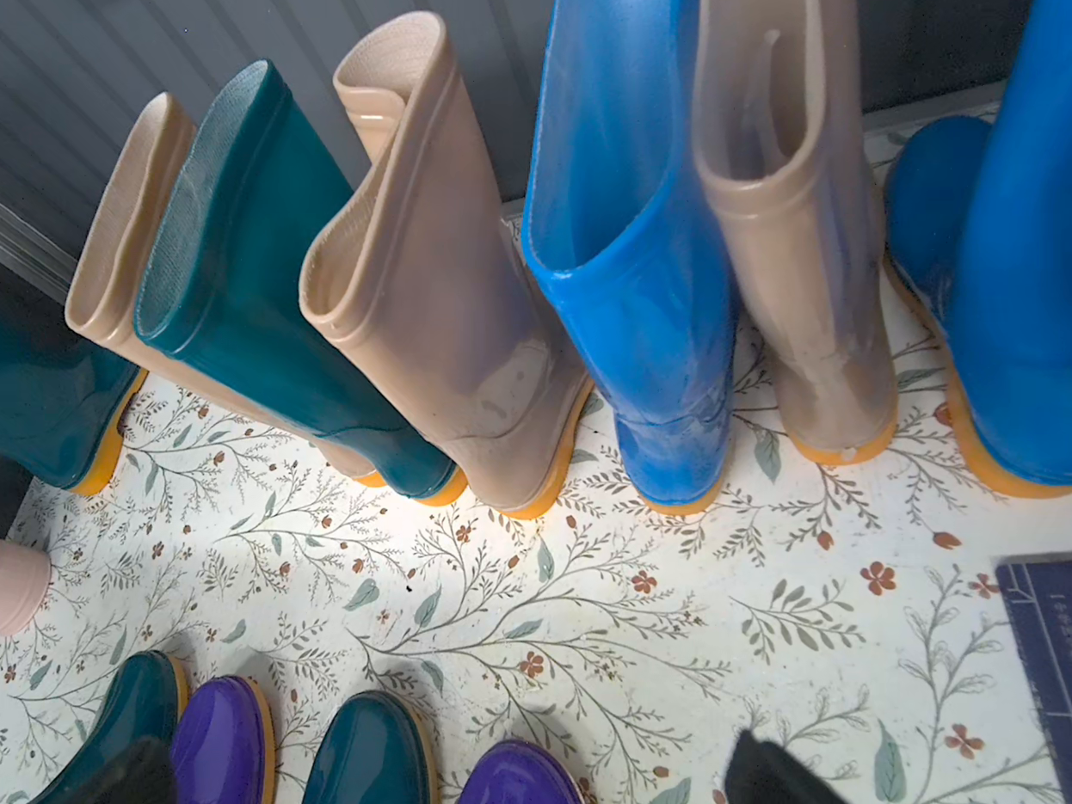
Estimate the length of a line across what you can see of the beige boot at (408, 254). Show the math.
Actual span ≈ 27.2 cm
Edges: (335, 74), (515, 517)
Span in pixels = √((515 - 335)² + (517 - 74)²) = 478 px
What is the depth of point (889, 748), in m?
0.298
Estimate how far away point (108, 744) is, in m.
0.455
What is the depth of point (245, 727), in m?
0.426
